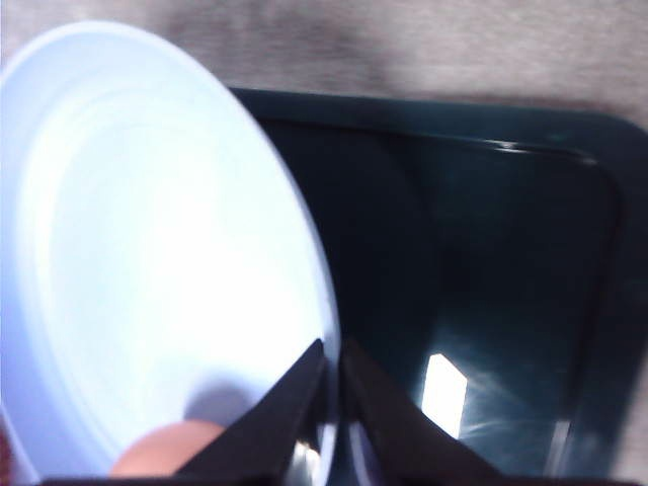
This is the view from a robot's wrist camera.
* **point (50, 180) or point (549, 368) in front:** Point (549, 368).
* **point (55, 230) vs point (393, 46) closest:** Point (393, 46).
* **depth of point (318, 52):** 15.0 centimeters.
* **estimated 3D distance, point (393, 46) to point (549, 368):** 10.1 centimeters.
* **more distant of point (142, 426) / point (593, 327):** Point (142, 426).
